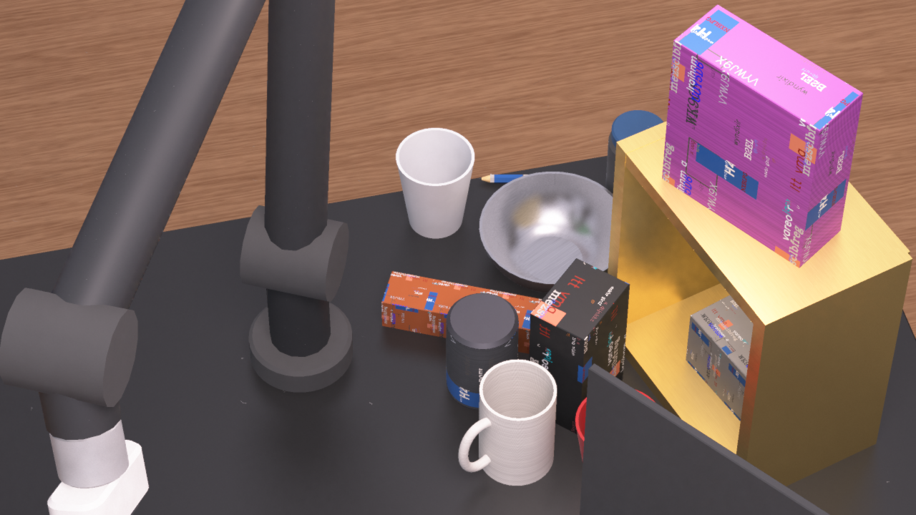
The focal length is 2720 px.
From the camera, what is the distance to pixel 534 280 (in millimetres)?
2880

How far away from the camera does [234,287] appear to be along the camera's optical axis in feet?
9.672

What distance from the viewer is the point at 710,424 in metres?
2.806

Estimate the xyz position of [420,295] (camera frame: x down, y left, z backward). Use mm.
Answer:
(41, 40, -2887)

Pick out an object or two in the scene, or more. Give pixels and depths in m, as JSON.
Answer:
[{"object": "cup", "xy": [435, 179], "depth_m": 3.009}, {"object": "mug", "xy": [514, 423], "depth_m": 2.698}]

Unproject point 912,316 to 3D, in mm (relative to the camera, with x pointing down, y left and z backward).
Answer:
(89, -687, -4114)

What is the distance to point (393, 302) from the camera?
113.41 inches

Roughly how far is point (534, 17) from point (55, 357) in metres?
2.416

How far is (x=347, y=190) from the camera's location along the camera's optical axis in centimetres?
427.9

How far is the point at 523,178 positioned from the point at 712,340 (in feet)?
1.045

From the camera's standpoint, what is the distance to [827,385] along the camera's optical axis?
8.778ft

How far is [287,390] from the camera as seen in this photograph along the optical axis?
9.350ft

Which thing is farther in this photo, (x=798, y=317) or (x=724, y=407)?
(x=724, y=407)

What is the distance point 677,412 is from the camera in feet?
9.239

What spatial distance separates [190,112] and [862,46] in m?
2.364

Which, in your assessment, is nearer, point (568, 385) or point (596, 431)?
point (596, 431)

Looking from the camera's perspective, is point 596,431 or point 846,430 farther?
point 846,430

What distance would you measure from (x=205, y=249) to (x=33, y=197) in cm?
134.5
